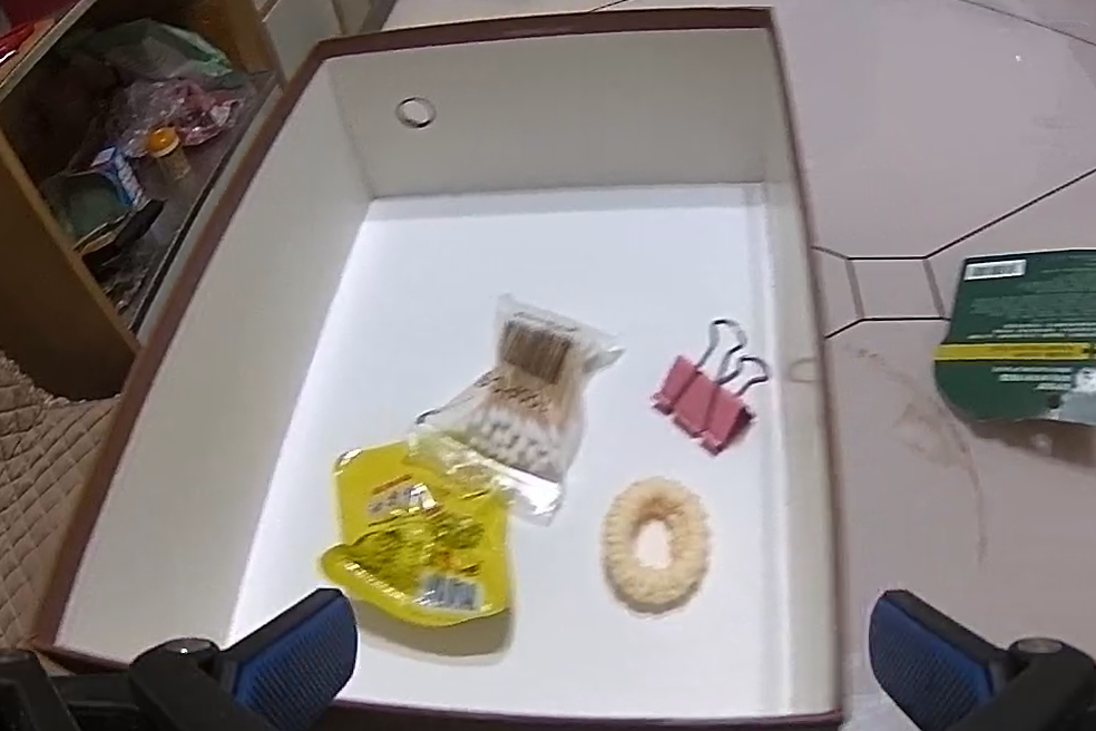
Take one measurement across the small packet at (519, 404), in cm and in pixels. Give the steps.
Physical size ≈ 8.4 cm
Opposite edges: (481, 477), (566, 318)
Size in the image = √((566 − 481)² + (477 − 318)²) = 180 px
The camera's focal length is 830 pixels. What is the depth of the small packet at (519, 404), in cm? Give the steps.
Distance from the camera = focal length × physical size / size in the image = 830 × 8.4 / 180 = 38.7 cm
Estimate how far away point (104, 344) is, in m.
0.89
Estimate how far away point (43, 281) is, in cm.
78.6
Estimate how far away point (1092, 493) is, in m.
0.35
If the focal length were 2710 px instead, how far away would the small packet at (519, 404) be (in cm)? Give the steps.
Distance from the camera = focal length × physical size / size in the image = 2710 × 8.4 / 180 = 126.5 cm
